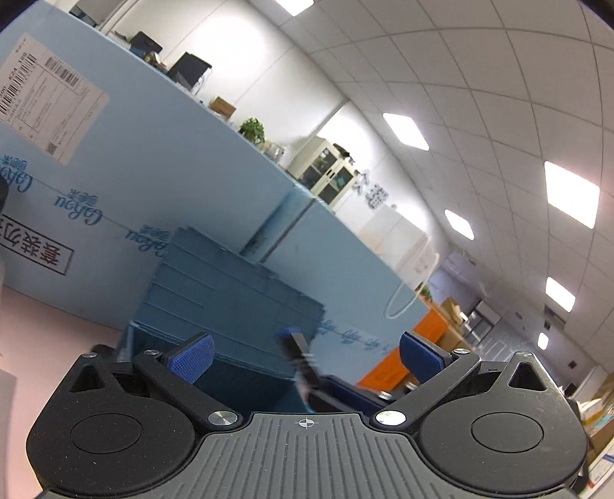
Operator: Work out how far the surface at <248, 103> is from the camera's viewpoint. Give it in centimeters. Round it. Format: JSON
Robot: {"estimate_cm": 325}
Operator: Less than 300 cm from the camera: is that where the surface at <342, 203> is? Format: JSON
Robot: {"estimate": false}
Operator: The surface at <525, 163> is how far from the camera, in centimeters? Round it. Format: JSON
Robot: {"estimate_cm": 191}
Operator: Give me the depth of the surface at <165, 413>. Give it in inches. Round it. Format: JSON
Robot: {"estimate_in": 2}
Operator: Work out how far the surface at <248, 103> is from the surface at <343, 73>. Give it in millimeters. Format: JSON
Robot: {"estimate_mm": 1296}
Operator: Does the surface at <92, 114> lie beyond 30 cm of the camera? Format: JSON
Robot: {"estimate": false}
